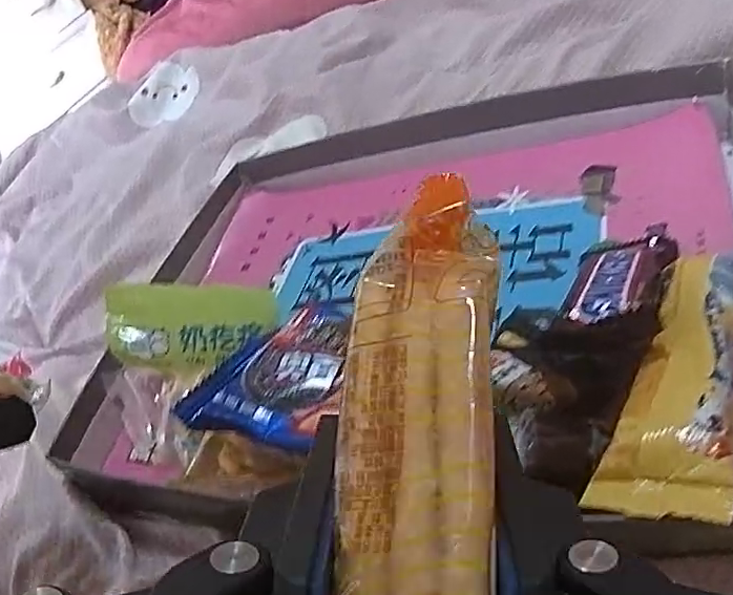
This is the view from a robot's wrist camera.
<question>How far is the point at (196, 257) from where the picture was taken? Roughly is fine.</question>
<answer>37 centimetres</answer>
<question>Range to the point at (118, 484)? Roughly is fine.</question>
<answer>24 centimetres</answer>
<question>distance from camera to the point at (302, 110)? Roughly is fine.</question>
<answer>47 centimetres</answer>
<question>Give me the range from the camera to the point at (521, 46). Roughly is fine.</question>
<answer>40 centimetres</answer>
<question>Depth estimate for the point at (206, 28), please. Roughly is fine.</question>
<answer>74 centimetres</answer>
<question>Estimate the distance that separates the point at (457, 392) and the point at (206, 28). Roughly is fine.</question>
<answer>77 centimetres</answer>
<question>Kindly provide the distance between the point at (196, 257) and the point at (521, 46). Roughly is fine.</question>
<answer>25 centimetres</answer>
